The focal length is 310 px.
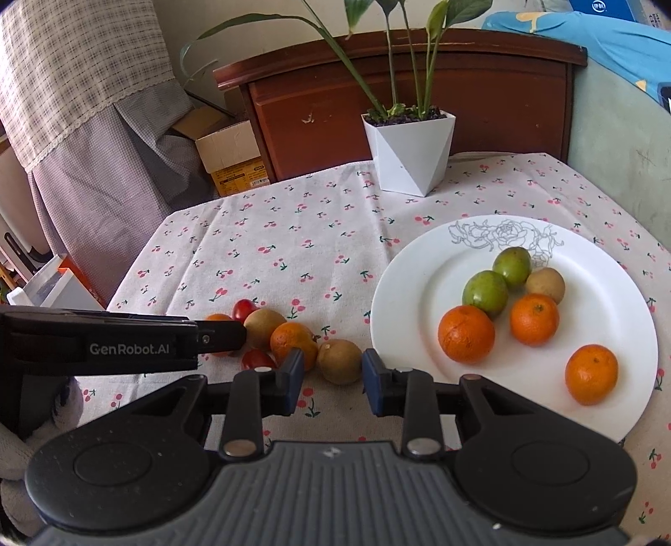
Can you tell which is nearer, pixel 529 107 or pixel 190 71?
pixel 529 107

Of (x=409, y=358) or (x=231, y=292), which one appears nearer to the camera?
(x=409, y=358)

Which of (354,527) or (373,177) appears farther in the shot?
(373,177)

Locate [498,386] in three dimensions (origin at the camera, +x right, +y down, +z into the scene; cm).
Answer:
(4.8, 3.0, 7.8)

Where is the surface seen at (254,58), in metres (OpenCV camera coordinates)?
(-0.086, -0.252, 0.278)

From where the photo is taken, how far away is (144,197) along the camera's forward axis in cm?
44.8

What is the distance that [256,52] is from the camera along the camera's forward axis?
0.59m

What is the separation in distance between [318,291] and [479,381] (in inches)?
6.55

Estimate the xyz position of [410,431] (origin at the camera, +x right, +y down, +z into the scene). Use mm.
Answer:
(18, 33, 63)

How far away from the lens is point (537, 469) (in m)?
0.04

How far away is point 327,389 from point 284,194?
0.27m

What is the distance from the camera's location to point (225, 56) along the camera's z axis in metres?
0.59

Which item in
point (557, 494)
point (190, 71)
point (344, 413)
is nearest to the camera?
point (557, 494)

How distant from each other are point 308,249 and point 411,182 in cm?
13.1

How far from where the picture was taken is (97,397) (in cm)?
19.1

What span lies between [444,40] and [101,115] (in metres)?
0.51

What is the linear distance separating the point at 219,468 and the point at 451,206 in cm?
30.1

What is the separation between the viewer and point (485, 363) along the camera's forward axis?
15.9 cm

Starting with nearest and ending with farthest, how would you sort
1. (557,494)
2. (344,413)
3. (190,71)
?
(557,494), (344,413), (190,71)

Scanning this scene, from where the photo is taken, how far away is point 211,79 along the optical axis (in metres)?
0.63

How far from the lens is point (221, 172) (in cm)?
53.0

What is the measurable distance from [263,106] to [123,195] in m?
0.30

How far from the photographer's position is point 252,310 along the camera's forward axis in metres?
0.22
